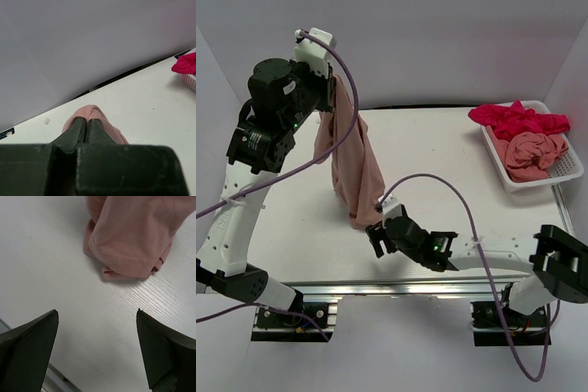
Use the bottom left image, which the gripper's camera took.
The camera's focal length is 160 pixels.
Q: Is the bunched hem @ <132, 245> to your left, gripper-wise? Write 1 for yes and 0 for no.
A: 0
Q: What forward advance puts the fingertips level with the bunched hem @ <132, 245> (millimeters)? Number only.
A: 98
